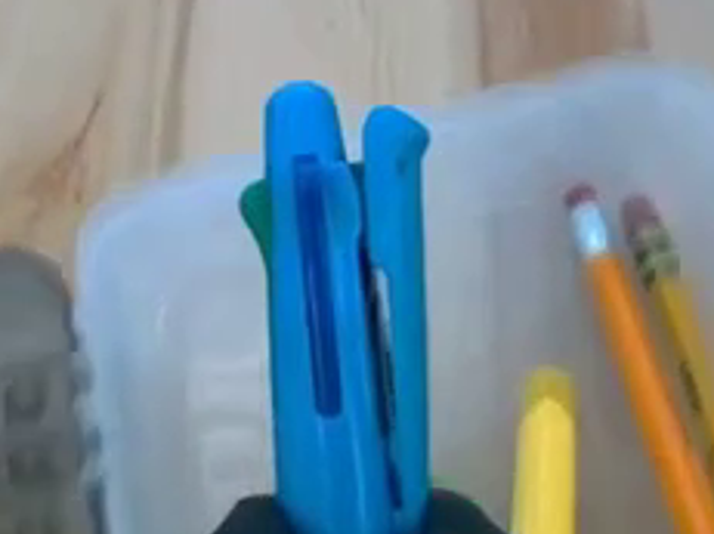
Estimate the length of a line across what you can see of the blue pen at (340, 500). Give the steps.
Actual span ≈ 1.4 cm
Edge pixels: (279, 502), (425, 499)
Span in the image = √((425 - 279)² + (502 - 499)²) = 146 px
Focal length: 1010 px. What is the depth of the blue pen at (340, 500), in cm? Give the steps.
Depth = focal length × actual span / span in the image = 1010 × 1.4 / 146 = 9.7 cm
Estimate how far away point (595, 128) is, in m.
0.20
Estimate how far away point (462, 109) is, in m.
0.23
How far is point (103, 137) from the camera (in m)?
0.26
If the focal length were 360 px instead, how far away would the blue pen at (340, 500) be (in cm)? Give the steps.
Depth = focal length × actual span / span in the image = 360 × 1.4 / 146 = 3.5 cm
